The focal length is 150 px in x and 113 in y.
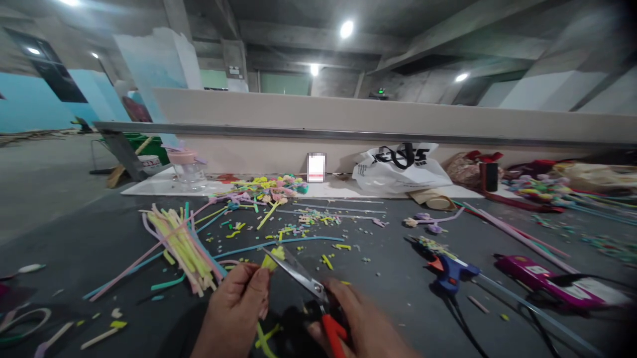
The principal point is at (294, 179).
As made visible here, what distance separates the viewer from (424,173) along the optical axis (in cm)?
57.5

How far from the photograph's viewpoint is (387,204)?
1.809ft

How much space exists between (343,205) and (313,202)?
0.340 feet

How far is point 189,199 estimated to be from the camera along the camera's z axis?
1.745ft

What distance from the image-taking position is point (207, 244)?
1.158 ft

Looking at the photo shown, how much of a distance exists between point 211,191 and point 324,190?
0.432m

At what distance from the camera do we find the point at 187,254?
30.7 centimetres

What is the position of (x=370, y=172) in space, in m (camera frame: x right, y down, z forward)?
(0.298, -0.038, 0.608)

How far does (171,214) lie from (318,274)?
1.400 feet

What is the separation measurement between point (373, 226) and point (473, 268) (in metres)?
0.193

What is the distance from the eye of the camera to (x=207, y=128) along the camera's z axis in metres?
0.533

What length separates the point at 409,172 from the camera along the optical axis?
0.555 meters

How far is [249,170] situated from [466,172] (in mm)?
998

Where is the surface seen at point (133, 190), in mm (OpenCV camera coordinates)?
(-576, 49, 555)

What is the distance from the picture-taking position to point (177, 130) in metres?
0.527

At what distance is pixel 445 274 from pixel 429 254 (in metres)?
0.056

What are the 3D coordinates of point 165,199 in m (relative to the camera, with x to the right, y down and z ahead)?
(-0.435, 0.088, 0.520)

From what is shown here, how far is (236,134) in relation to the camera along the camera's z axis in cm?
55.9
